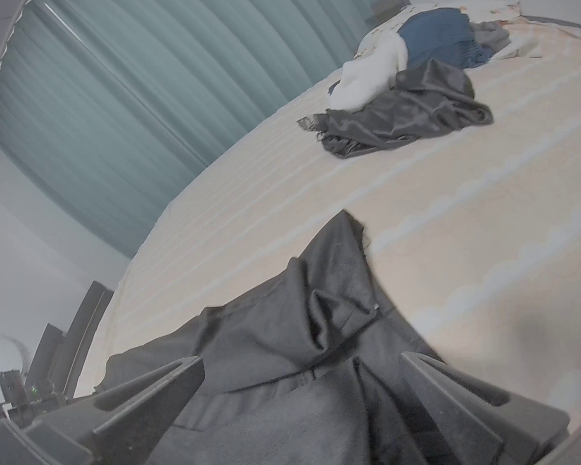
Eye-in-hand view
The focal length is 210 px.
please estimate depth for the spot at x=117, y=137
137.2 cm.
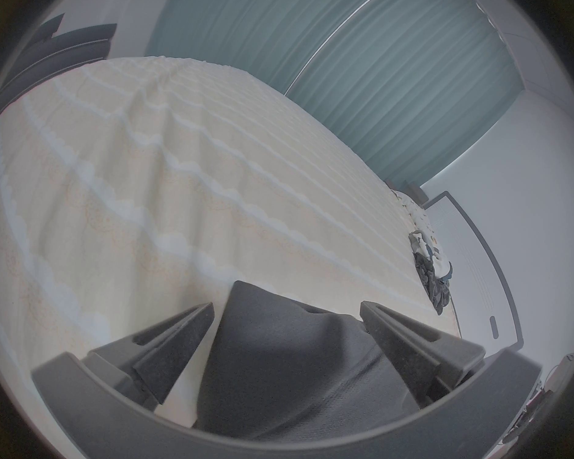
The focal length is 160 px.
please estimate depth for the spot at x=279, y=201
19.7 cm.
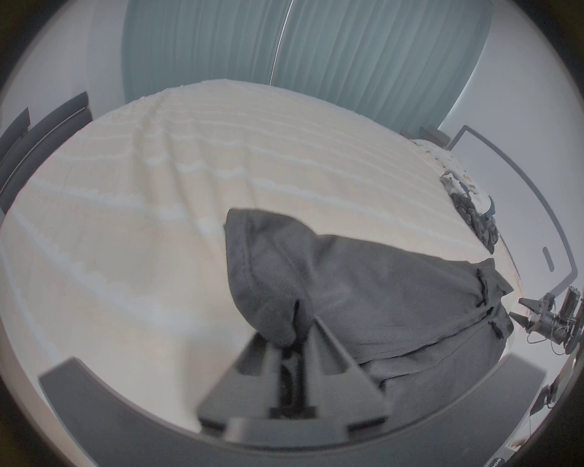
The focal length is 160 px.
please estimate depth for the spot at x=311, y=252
12.2 cm.
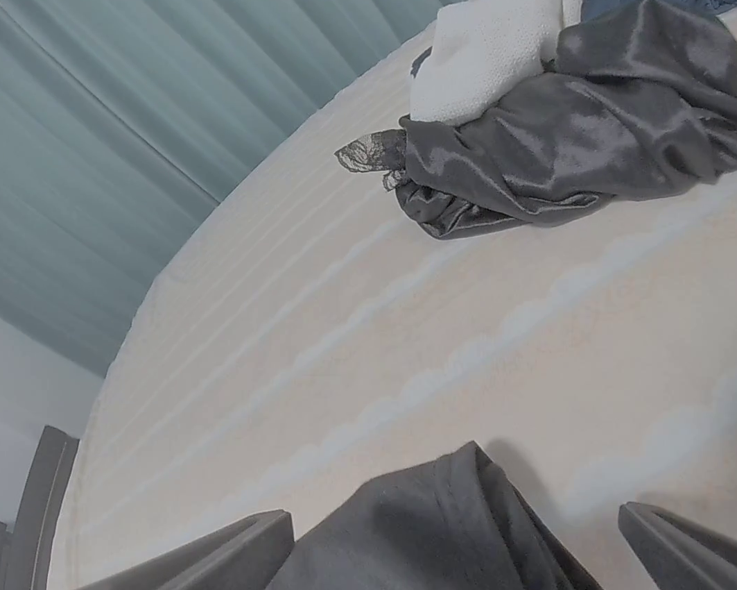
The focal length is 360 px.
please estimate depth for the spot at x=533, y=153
16.8 cm.
